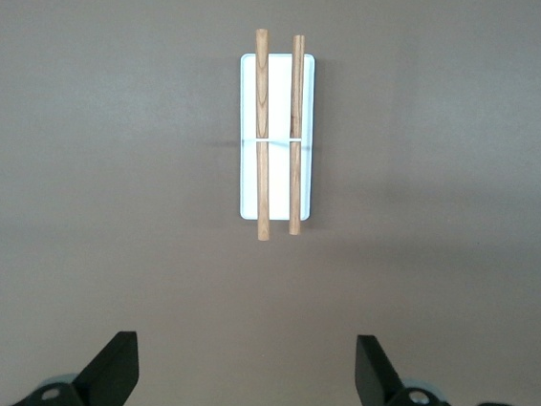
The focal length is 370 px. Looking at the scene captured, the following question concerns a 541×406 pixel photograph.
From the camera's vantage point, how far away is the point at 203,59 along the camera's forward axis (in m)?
0.542

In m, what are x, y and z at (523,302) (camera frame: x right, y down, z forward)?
(0.410, 0.161, 0.589)

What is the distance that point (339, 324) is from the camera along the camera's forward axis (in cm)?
60.0

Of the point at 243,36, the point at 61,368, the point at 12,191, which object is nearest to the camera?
the point at 243,36

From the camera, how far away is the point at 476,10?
526mm

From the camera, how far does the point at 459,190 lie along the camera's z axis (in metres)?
0.564

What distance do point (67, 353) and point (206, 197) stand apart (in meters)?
0.366

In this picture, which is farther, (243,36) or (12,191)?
(12,191)

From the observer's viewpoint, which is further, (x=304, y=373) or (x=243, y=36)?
(x=304, y=373)

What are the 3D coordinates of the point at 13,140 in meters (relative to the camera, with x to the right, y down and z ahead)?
(-0.391, -0.095, 0.564)

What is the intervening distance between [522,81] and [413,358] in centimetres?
46.0

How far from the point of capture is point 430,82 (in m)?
0.541

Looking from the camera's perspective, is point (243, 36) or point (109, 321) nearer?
point (243, 36)

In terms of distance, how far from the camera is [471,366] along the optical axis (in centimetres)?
60.7

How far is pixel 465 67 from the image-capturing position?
53.7 cm

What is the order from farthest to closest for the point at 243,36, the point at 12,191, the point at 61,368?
the point at 61,368 > the point at 12,191 > the point at 243,36

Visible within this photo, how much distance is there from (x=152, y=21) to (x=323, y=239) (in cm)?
40.7

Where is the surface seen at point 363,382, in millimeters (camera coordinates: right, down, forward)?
(35, 67, 136)

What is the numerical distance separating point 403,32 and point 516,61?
0.169m

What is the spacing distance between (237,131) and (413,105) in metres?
0.262

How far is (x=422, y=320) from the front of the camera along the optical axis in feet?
1.958

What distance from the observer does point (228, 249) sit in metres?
0.585

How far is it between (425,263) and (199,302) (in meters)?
0.369
